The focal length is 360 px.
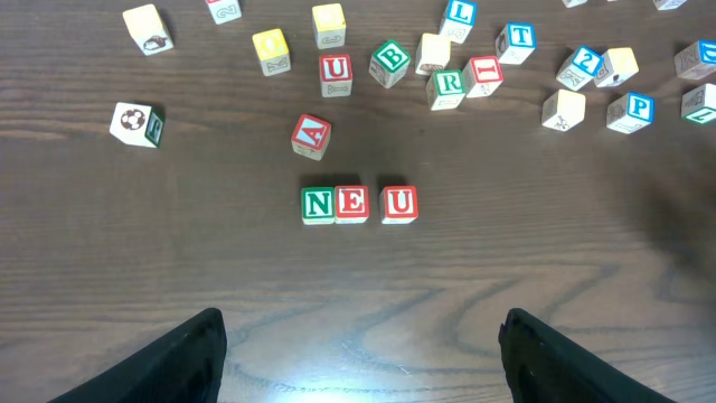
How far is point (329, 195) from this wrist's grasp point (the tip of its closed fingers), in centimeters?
24.0

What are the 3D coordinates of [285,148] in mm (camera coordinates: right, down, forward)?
(-75, -54, 366)

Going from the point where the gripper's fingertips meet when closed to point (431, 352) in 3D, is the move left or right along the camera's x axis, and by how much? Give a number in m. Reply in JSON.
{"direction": "right", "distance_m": 0.067}

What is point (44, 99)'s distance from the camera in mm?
351

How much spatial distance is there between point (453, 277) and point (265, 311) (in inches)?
7.13

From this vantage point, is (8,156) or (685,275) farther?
(685,275)

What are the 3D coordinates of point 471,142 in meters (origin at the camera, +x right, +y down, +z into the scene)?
(0.119, -0.064, 0.390)

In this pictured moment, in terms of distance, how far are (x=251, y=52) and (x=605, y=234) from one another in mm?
424

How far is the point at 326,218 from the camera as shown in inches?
12.82

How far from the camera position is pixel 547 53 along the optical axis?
0.43 m

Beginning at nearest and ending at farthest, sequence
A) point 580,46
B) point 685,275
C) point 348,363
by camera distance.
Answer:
point 348,363
point 685,275
point 580,46

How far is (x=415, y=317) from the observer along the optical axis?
34.3 centimetres

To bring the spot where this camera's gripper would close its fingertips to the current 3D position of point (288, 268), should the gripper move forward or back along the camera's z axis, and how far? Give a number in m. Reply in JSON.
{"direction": "forward", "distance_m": 0.246}

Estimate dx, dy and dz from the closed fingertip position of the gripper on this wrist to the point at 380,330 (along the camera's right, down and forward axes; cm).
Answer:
(2.0, 8.6, 24.2)

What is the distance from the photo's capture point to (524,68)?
0.42 metres

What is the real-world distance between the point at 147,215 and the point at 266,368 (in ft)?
0.59

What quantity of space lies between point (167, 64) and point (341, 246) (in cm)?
26.1

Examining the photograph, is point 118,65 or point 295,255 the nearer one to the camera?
point 295,255

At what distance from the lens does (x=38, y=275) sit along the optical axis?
0.32m

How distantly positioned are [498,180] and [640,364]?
227mm

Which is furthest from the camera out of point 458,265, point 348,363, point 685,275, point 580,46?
point 580,46

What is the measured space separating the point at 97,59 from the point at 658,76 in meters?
0.63

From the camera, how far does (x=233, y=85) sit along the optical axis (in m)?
0.38

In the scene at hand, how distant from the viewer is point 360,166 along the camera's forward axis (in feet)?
1.22

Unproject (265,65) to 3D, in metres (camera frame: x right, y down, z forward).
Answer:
(-0.095, -0.137, 0.363)

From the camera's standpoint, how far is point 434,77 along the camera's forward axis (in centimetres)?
36.8
